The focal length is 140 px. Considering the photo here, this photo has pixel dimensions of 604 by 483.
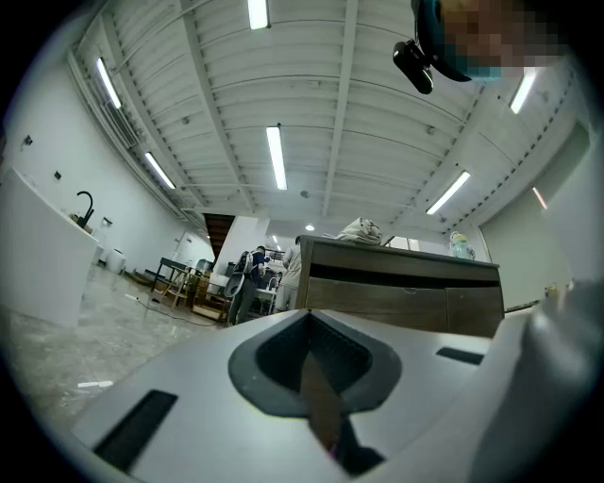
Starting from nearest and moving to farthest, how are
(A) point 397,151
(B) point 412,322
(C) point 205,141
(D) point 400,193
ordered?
1. (B) point 412,322
2. (A) point 397,151
3. (C) point 205,141
4. (D) point 400,193

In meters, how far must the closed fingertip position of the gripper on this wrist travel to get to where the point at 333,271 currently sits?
0.217

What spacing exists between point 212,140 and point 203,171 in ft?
3.315

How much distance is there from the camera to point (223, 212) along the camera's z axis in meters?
3.835

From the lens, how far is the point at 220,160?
2.495 m

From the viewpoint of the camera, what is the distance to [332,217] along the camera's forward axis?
3.571 meters

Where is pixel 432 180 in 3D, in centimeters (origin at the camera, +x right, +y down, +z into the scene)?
(236.7, -111.7, 200.8)

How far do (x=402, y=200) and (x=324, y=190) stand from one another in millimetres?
1757

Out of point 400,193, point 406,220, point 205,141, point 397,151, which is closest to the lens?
point 397,151

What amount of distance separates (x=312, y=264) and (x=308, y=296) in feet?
0.231

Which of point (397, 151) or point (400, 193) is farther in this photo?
point (400, 193)

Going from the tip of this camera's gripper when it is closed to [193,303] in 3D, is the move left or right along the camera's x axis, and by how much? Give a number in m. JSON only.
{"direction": "left", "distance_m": 2.245}

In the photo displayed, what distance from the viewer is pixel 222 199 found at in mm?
3682

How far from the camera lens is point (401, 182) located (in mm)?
2345

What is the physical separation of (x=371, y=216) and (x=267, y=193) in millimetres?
2646

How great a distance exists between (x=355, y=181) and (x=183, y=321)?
379.7 cm

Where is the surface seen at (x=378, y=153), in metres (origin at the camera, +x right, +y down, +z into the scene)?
(1.199, -1.421, 1.955)

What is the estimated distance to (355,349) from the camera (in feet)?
0.237

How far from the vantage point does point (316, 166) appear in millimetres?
2430

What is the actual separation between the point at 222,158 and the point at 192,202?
7.666 feet

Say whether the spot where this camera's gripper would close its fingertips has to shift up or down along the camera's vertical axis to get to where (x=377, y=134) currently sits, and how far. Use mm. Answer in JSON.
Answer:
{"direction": "up", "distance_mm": 1626}

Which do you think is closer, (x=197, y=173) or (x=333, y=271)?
(x=333, y=271)

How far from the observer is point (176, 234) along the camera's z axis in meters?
4.059

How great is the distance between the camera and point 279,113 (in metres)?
1.646

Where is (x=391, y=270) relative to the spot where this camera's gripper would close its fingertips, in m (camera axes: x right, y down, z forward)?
(0.194, 0.016, 0.192)

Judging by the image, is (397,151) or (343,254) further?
(397,151)

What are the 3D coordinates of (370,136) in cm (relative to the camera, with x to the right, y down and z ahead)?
(97.5, -155.9, 174.1)
